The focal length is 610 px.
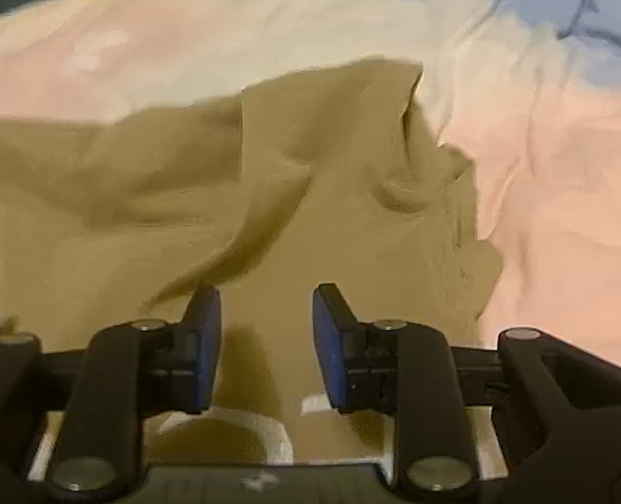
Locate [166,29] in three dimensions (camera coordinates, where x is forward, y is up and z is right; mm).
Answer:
(470, 182, -118)

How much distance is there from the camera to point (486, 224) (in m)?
0.261

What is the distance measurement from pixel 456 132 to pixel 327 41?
0.454 feet

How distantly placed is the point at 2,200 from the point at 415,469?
0.228 meters

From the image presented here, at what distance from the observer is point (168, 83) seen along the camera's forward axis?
39.7cm

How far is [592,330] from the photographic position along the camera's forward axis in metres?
0.210

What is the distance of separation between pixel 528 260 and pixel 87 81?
34.2 cm

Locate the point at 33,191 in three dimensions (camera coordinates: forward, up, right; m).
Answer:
(0.232, 0.022, -0.113)

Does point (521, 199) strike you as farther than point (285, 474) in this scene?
Yes

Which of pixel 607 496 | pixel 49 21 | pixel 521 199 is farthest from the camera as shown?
pixel 49 21

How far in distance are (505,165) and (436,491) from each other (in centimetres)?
25.0

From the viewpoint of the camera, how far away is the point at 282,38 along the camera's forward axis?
0.416 metres

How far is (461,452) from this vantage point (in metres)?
0.066

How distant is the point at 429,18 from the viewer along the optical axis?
1.292 ft

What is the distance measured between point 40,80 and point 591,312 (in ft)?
1.399

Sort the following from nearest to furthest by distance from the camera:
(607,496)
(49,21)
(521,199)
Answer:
(607,496) → (521,199) → (49,21)

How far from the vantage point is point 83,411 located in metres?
0.072

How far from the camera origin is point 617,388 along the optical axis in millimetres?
77

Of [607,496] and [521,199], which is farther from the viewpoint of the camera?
[521,199]

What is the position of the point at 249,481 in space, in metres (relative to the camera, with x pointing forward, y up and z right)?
(0.061, -0.024, -0.006)

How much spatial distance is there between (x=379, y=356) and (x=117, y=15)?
50.4cm

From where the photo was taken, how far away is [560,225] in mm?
251
